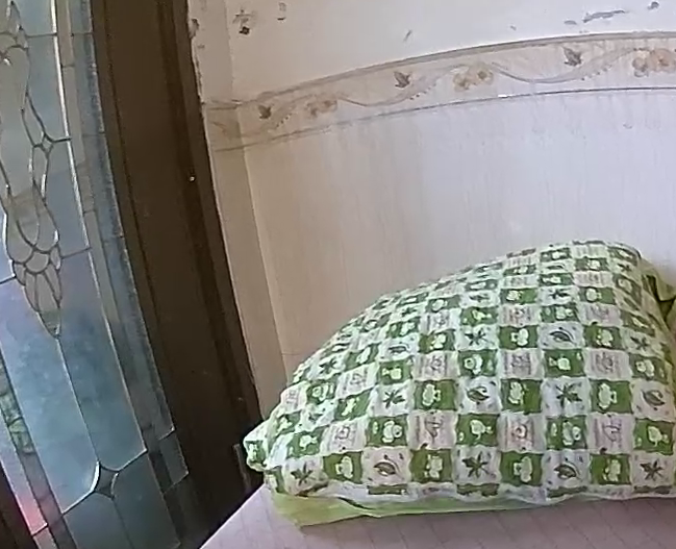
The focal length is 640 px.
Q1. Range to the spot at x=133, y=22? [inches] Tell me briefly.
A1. About 41.5 inches.

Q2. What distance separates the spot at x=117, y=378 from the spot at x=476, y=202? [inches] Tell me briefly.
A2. The distance is about 26.0 inches.

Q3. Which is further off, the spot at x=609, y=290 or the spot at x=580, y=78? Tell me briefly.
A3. The spot at x=580, y=78 is farther.

